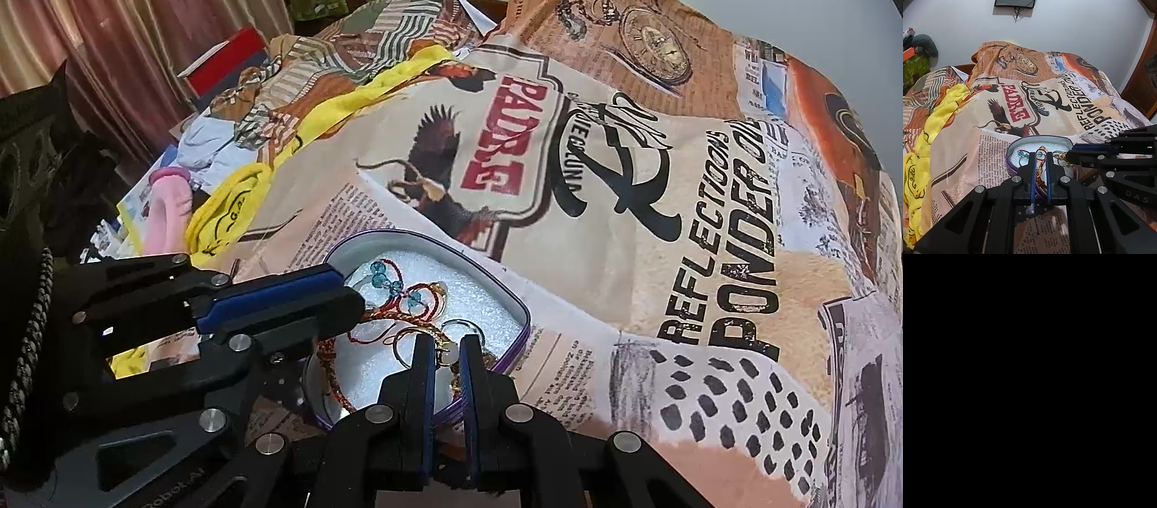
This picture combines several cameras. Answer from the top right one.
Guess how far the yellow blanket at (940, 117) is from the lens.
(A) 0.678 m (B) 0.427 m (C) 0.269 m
(C)

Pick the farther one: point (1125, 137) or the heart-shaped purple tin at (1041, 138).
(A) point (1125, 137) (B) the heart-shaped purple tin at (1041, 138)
(B)

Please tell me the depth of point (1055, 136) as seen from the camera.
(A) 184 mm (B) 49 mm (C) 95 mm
(A)

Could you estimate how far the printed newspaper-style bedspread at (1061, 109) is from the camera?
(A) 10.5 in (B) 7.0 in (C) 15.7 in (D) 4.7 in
(A)

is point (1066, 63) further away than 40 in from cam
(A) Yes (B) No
(B)

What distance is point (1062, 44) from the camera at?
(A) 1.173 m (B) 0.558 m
(A)

